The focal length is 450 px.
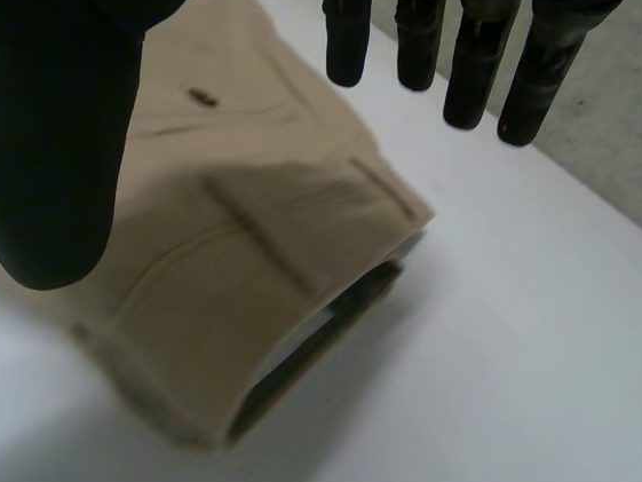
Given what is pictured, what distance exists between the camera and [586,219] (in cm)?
51.1

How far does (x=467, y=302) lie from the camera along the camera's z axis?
1.143ft

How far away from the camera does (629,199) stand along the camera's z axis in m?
0.575

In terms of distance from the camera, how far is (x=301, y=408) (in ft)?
0.823

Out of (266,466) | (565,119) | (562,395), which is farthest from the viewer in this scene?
(565,119)

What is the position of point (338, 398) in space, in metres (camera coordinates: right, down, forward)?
(0.010, 0.092, 0.262)

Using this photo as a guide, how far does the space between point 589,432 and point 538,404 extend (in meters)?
0.044

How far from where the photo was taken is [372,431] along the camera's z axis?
0.258m

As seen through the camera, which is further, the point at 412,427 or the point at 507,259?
the point at 507,259

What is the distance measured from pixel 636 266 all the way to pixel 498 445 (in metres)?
0.330

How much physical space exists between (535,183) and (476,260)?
7.52 inches

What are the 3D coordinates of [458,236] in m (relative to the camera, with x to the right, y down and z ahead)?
(0.119, -0.004, 0.387)

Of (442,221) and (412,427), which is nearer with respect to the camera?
(412,427)

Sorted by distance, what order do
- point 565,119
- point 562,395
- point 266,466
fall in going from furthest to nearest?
1. point 565,119
2. point 562,395
3. point 266,466

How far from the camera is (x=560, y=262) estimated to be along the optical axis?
42.8cm

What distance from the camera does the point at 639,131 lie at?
21.56 inches

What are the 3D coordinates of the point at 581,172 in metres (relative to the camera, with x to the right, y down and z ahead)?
(0.353, -0.093, 0.598)

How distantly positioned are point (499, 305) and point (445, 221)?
0.084 m

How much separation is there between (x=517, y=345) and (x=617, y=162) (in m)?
0.375

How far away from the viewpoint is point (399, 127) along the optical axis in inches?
18.11

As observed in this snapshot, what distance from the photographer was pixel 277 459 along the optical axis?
23.1 centimetres

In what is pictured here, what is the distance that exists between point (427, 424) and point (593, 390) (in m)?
0.160

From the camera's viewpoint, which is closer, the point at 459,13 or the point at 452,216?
the point at 452,216
